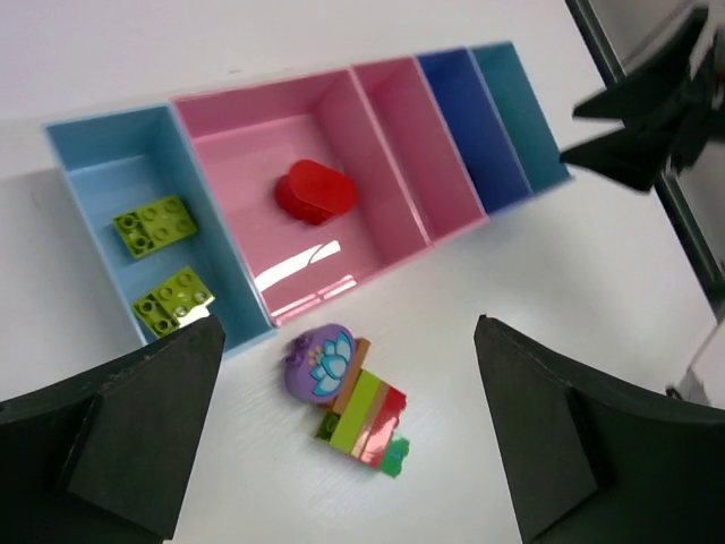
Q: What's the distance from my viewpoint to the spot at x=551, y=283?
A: 0.54m.
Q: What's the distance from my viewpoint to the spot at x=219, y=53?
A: 0.38m.
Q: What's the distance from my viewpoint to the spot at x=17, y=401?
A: 0.08m.
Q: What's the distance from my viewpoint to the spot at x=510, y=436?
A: 0.11m.
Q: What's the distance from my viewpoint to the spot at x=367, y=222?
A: 0.42m.
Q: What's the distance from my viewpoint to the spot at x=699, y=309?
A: 0.70m.
